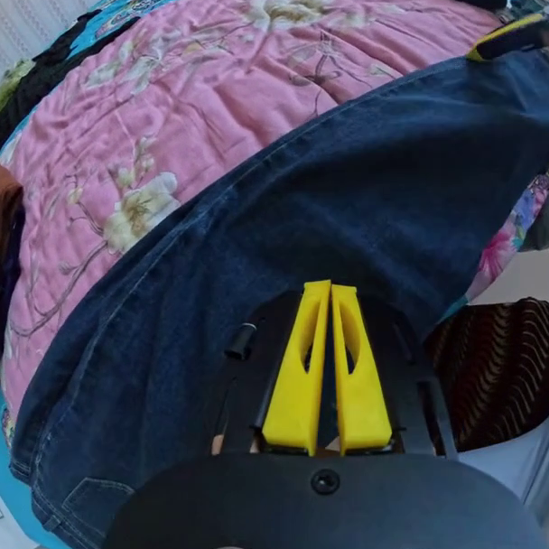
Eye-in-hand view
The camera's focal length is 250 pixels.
**Question:** Tell me if the surface at (270, 102) is beyond 9.5 inches from the camera.
**Answer:** yep

**Question:** which one is more distant the surface at (261, 65) or the surface at (429, 191)
**Answer:** That would be the surface at (261, 65).

**Question:** How much distance separates the camera from the surface at (262, 295) (inches)?
**Answer:** The surface at (262, 295) sits about 9.0 inches away.

**Question:** What distance separates the surface at (475, 417) from the camera (inches)?
**Answer:** Approximately 11.9 inches.

**Question:** In this picture, how far from the camera is the surface at (210, 201) (inches)?
**Answer:** Close to 10.2 inches.

**Question:** What's the distance to the surface at (253, 182) from the camera position (inches)?
**Answer:** Depth: 10.1 inches.

